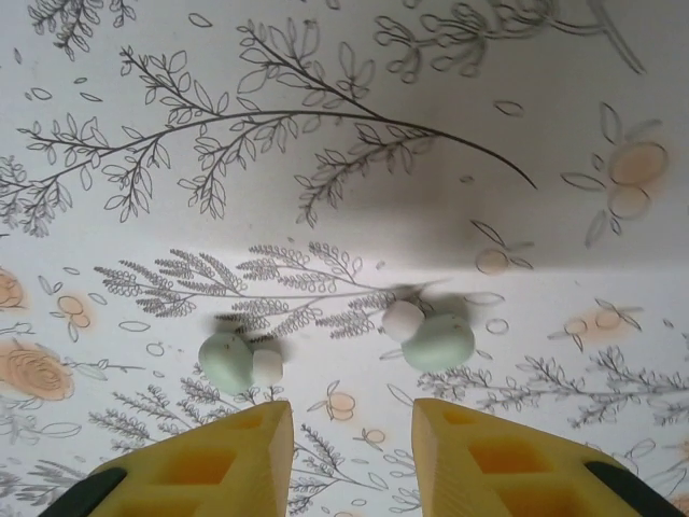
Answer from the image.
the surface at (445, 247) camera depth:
11.9 centimetres
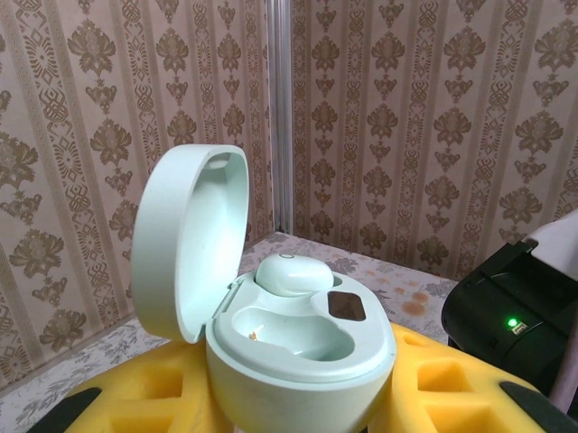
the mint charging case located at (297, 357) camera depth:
6.0 centimetres
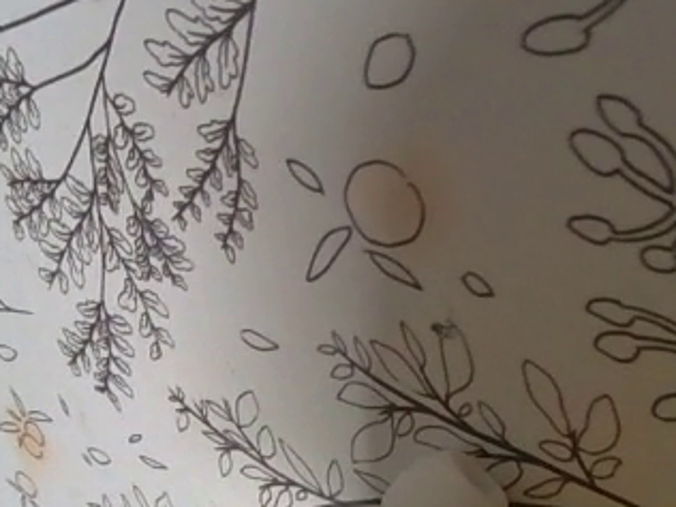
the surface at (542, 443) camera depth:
7.9 centimetres
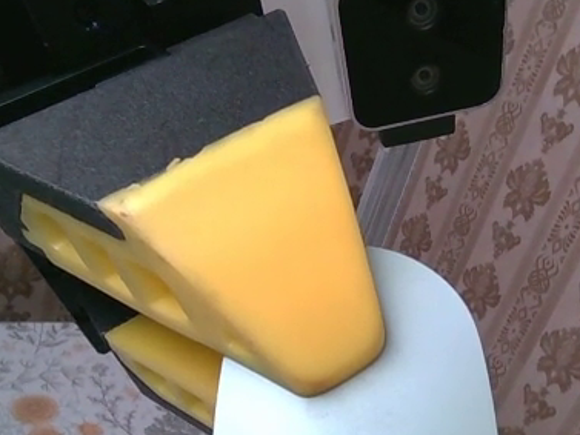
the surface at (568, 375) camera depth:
59.7 centimetres
